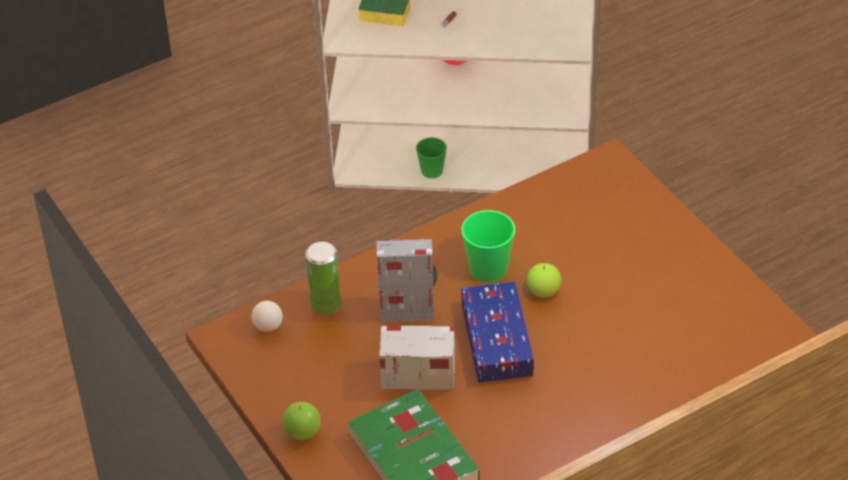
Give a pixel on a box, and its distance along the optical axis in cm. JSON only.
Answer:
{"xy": [497, 332], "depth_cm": 339.0}

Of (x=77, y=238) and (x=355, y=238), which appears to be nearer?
(x=77, y=238)

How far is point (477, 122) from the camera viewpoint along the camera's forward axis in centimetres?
474.8

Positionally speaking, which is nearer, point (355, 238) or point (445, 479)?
point (445, 479)

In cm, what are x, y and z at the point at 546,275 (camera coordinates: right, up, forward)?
(20.9, -6.1, 346.5)

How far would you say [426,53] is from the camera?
4608mm

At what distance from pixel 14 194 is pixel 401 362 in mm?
1906

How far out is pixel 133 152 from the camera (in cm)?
502.8

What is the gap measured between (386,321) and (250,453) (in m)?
0.985

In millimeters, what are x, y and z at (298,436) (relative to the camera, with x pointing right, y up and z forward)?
(-202, -316, 3266)

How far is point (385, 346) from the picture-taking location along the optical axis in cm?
332.2

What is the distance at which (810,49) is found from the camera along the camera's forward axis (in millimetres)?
5233

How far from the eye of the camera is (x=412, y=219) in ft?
15.866

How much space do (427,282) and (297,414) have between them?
328mm

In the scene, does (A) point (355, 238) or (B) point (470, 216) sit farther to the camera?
(A) point (355, 238)

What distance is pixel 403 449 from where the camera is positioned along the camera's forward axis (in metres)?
3.237

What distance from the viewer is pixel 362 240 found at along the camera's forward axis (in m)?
4.791

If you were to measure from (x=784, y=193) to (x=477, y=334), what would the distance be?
1687 millimetres

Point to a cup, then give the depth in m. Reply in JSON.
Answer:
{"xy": [488, 244], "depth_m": 3.556}
